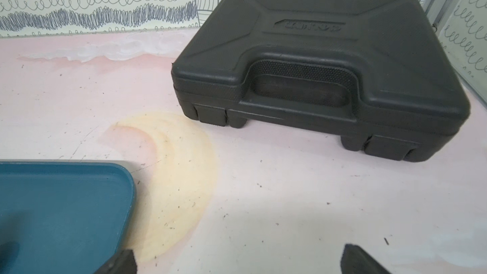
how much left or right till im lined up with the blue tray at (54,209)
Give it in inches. Left 6.1 inches.
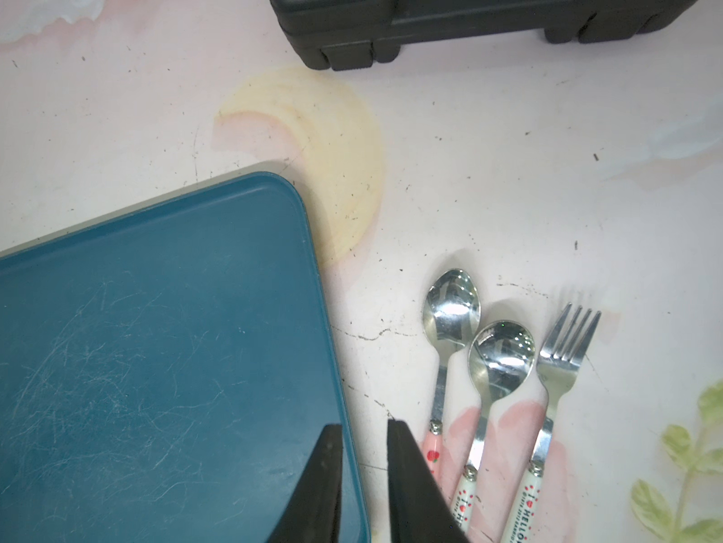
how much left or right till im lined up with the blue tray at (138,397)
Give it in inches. Left 7.1 inches.
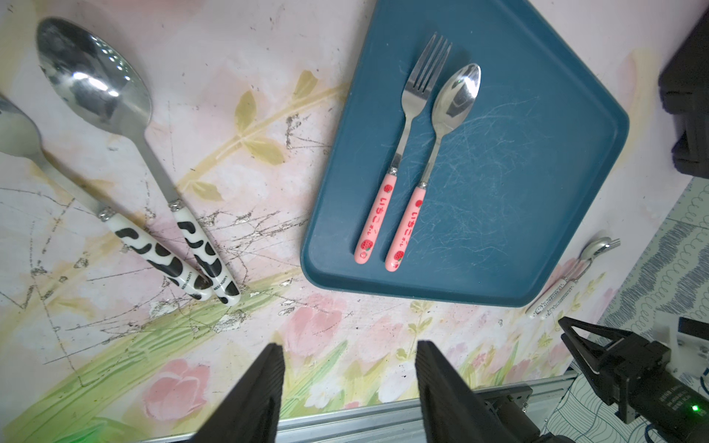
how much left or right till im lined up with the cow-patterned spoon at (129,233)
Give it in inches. Left 5.6 inches.
